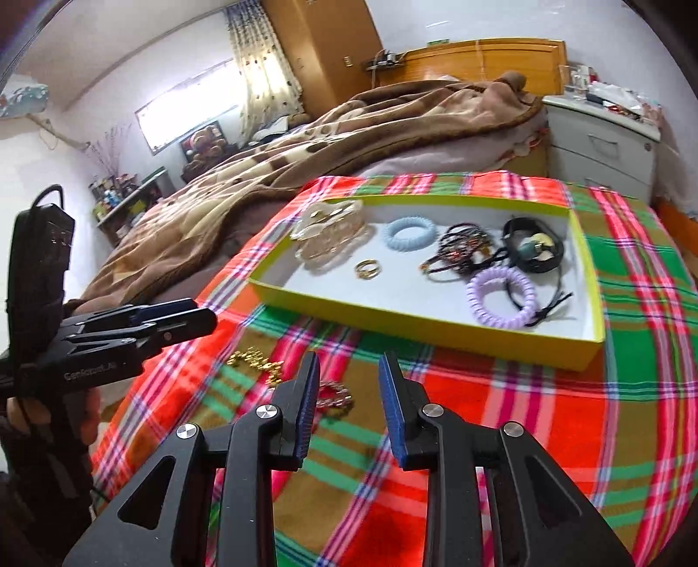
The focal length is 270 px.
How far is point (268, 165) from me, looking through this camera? 0.830 meters
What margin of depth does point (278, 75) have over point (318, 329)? 1.621 meters
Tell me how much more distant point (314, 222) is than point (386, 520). 0.182 meters
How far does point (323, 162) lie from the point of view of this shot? 0.547 meters
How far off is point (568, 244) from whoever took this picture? 0.185 meters
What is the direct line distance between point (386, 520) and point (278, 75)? 2.842 meters
